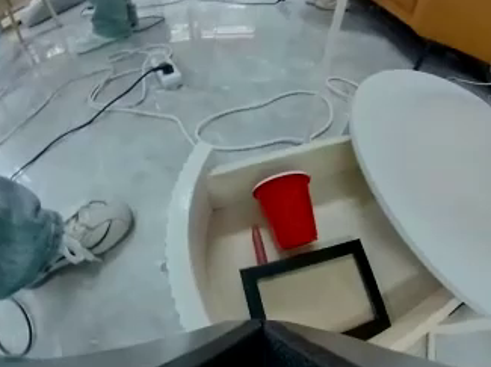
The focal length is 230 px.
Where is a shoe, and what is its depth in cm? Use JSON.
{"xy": [88, 230], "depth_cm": 32.5}
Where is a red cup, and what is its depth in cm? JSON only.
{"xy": [287, 207], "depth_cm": 26.4}
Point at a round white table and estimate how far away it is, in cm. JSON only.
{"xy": [457, 194], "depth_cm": 22.4}
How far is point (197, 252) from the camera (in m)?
0.21
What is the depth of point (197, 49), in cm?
72.0
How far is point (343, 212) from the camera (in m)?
0.31
